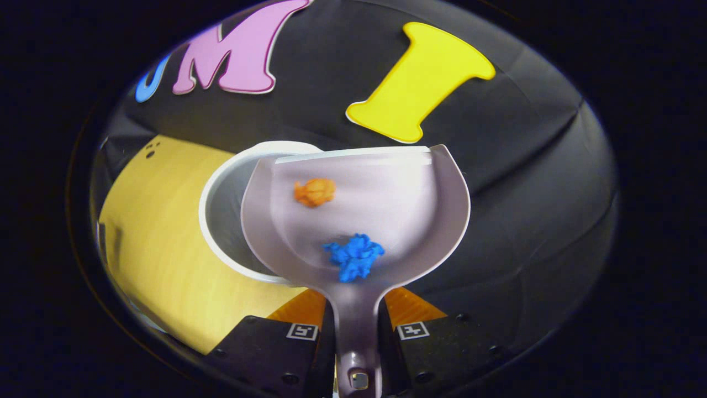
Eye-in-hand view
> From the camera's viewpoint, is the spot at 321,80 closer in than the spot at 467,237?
Yes
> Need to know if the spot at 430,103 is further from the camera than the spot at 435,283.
No
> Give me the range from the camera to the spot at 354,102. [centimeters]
27.4 centimeters
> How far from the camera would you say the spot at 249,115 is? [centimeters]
30.5 centimeters
